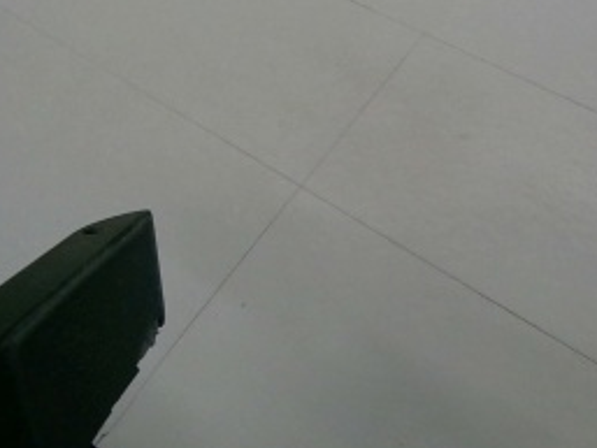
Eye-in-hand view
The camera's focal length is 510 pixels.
**Question:** Does the camera see the surface at (84, 135) from a shorter distance than the surface at (272, 242)?
**Answer:** nope

**Question:** Would you say the surface at (591, 230) sits under 5 inches away from the camera?
**Answer:** nope

**Question:** How much larger is the depth of the surface at (321, 91) than that of the surface at (521, 226)? Tell me briefly.
**Answer:** Depth difference is 1.4 inches.

**Question:** Please tell me the depth of the surface at (570, 374) as seen from the camera. Tell me briefly.
**Answer:** It's about 6.1 inches away.

